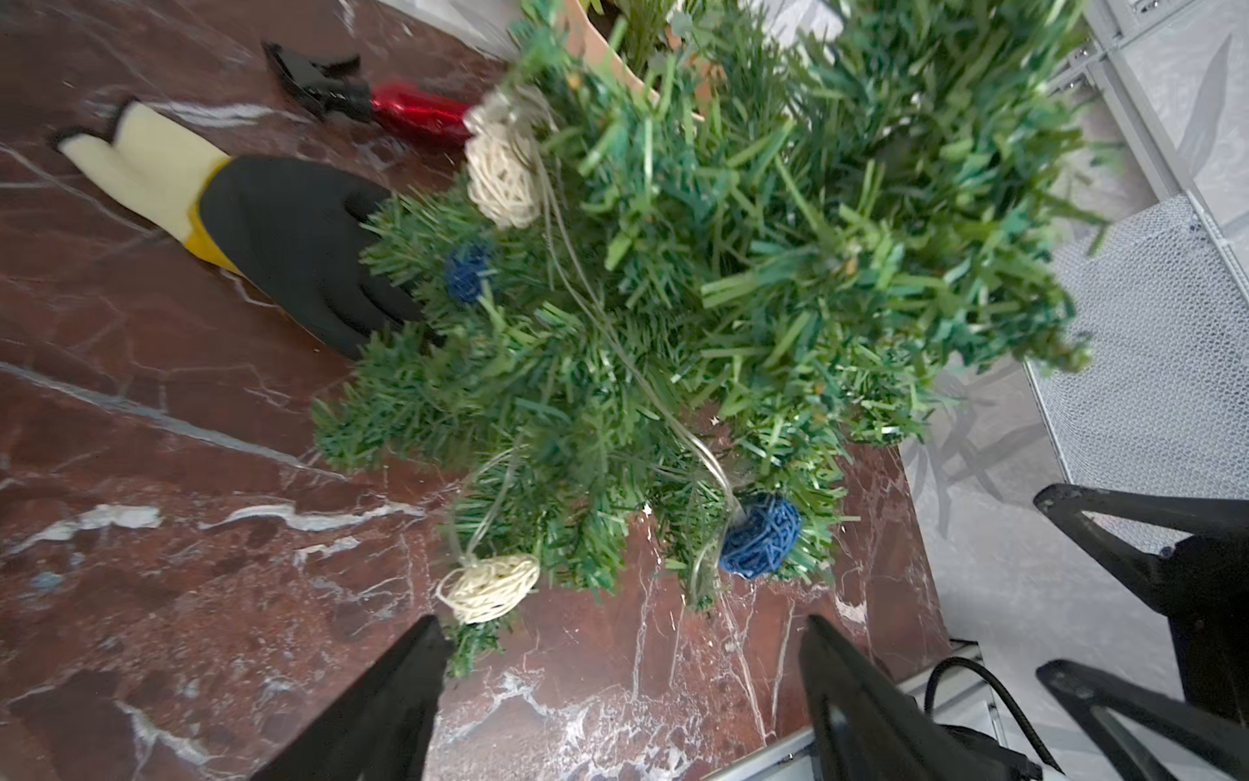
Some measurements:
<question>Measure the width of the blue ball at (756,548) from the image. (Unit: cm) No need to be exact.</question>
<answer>2</answer>
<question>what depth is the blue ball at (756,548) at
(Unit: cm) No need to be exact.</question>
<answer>14</answer>
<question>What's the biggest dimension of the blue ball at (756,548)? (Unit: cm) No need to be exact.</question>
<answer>3</answer>
